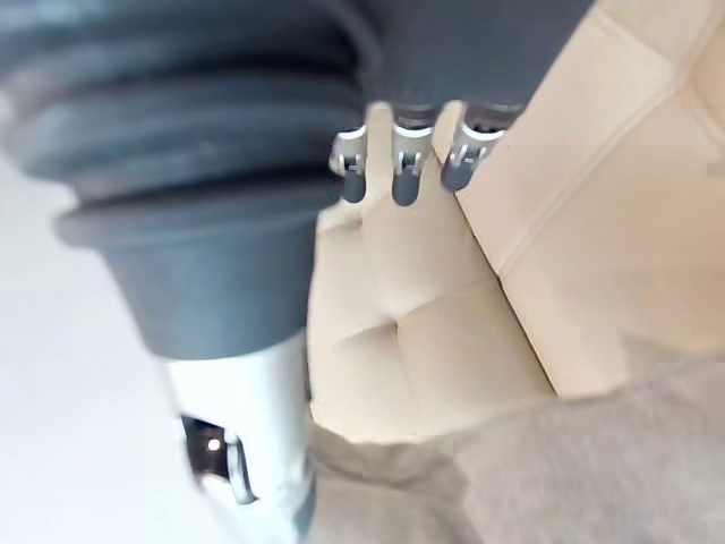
If you stretched a string from the sofa seat at [408, 340] straight to the grey-beige cushion at [565, 455], how long would it be? A rough figure will do.
Answer:
~44 centimeters
Quick one: depth of the spot at pixel [258, 316]? A rough figure will do.
Answer:
7 centimeters.
Work out how far the spot at pixel [582, 441] is from the camera's viewpoint. A rough figure will do.
Answer:
That's 10 centimeters.
camera to the sofa seat at [408, 340] distance pls
A rough figure will do.
Answer:
Around 55 centimeters.
Please verify whether the lens is less than 6 centimeters from the grey-beige cushion at [565, 455].
Answer:
nope
Depth of the spot at pixel [213, 145] from the viewer? A rough figure will do.
Answer:
Roughly 6 centimeters.
What distance separates the spot at pixel [624, 510] from the camera? A rough figure will do.
Answer:
I'd estimate 9 centimeters.
I need to know: is the spot at pixel [708, 490] nearer the camera than the spot at pixel [428, 401] is?
Answer:
yep
